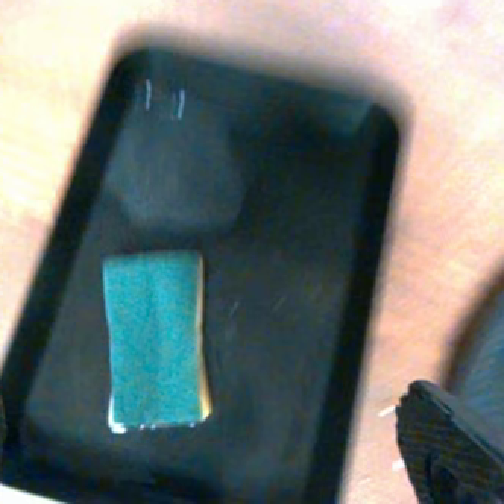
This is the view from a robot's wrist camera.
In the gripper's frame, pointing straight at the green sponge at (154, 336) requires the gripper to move down.
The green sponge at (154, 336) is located 18.8 cm from the end effector's fingertips.
